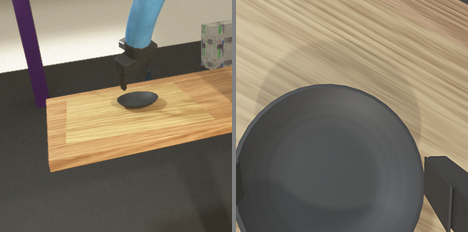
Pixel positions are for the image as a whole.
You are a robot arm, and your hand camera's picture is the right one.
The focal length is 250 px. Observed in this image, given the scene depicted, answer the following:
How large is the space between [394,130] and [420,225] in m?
0.082

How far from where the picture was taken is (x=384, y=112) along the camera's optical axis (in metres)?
0.206

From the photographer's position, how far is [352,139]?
0.695 feet

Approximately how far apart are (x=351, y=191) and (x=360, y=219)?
0.022 m

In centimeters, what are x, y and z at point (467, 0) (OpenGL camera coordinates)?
(62.6, 62.5, -139.6)

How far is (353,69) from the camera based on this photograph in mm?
237

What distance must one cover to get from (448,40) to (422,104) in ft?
0.279

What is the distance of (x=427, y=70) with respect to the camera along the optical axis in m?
0.257

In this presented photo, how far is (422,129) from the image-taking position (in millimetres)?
235

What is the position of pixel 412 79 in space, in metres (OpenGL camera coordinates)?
(0.059, 0.036, -0.250)

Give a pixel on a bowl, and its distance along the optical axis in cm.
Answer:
(328,169), 20.0 cm

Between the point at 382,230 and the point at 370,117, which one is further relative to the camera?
the point at 370,117

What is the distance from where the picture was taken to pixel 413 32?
0.268 meters

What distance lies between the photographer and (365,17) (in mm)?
259

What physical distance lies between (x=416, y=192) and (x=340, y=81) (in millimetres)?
115

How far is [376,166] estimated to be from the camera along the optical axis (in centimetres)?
20.9
